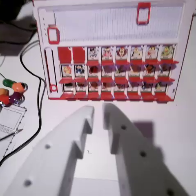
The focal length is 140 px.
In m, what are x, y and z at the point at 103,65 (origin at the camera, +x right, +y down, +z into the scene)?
(0.012, -0.074, 0.322)

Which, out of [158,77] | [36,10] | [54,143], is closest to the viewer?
[54,143]

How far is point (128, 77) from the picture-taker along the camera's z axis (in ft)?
1.085

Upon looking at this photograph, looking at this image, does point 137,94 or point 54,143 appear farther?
point 137,94

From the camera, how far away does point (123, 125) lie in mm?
81

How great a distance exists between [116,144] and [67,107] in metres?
0.294

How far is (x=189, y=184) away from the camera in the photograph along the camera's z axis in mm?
306

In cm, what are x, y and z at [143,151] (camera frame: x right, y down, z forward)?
(1.9, 2.3, 6.5)

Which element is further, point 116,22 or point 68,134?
point 116,22

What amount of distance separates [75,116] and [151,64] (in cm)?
27.0

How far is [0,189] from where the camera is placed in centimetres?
29.7

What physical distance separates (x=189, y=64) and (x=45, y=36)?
372 mm

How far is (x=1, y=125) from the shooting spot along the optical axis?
1.121ft

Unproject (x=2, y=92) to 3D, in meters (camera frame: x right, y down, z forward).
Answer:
(-0.250, -0.013, 0.352)

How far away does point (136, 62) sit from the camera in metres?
0.312

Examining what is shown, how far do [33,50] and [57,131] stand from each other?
0.417 metres

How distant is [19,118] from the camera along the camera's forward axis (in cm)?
34.8

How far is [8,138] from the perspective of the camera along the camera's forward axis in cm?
33.2

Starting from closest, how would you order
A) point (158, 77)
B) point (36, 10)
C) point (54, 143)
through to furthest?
point (54, 143)
point (36, 10)
point (158, 77)

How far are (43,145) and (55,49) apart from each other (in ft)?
0.908

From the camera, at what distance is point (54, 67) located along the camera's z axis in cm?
31.9

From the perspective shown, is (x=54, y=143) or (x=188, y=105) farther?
(x=188, y=105)

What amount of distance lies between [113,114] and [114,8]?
0.839ft
